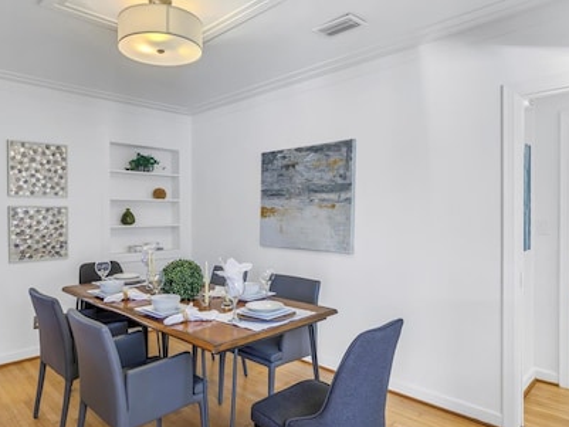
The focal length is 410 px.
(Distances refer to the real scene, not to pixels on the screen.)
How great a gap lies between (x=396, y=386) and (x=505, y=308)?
0.99m

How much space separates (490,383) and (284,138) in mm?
2502

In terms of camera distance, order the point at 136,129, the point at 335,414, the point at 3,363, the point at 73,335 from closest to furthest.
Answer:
the point at 335,414, the point at 73,335, the point at 3,363, the point at 136,129

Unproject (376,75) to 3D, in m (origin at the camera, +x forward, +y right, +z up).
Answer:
(3.23, 0.69, 1.06)

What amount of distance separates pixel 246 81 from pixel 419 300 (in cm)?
237

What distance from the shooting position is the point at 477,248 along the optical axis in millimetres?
2757

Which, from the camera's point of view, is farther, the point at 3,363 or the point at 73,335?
the point at 3,363

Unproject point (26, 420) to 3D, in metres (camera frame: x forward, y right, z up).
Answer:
(2.45, -1.69, -1.35)

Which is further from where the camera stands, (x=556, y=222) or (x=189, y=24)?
(x=556, y=222)

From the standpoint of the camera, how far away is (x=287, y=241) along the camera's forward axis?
3802mm

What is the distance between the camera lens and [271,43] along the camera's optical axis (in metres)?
2.93

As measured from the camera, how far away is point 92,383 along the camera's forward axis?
5.98ft

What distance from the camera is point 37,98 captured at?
3563 millimetres

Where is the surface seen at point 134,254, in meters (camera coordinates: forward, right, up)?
(4.31, -1.67, -0.45)

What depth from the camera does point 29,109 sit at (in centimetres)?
352

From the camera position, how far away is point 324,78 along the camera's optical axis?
3.53 metres

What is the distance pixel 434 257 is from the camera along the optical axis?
2.93m

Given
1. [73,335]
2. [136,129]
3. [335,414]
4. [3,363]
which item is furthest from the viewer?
[136,129]

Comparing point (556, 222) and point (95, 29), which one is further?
point (556, 222)

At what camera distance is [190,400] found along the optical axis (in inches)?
76.0

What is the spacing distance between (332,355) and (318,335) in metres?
0.20

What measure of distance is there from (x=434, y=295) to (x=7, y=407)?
308 cm

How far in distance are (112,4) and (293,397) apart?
236 cm
